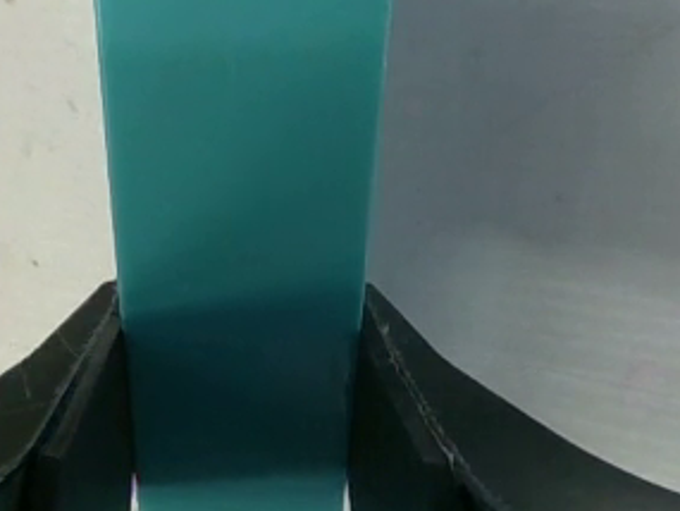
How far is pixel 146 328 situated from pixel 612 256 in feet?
0.275

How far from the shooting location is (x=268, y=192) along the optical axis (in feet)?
0.356

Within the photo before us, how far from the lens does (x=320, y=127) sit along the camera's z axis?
0.341 feet

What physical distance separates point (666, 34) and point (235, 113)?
7.4cm

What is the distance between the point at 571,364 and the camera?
179 millimetres

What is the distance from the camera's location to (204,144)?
0.104m

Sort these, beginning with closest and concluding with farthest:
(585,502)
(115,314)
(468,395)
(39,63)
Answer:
(585,502)
(468,395)
(115,314)
(39,63)

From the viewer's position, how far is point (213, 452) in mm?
133

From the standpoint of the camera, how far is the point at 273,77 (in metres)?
0.100

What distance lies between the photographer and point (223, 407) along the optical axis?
12.7 centimetres

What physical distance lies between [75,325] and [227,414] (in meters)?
0.024

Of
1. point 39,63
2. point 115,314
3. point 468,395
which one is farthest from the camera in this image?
point 39,63

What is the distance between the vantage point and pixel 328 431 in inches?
5.17

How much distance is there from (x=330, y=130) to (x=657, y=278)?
3.22 inches

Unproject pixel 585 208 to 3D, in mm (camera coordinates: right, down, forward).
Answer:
(41, -8, 162)

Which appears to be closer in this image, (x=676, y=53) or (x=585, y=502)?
(x=585, y=502)

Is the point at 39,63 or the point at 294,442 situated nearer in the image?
the point at 294,442

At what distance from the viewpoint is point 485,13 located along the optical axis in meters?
0.150

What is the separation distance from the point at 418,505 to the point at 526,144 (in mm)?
94

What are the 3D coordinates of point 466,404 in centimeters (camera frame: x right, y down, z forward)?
(1.2, 1.5, 9.6)

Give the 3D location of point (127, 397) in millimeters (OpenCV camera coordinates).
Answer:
(-28, 19, 123)

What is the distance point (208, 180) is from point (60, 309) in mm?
138

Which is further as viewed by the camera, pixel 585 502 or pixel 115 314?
pixel 115 314
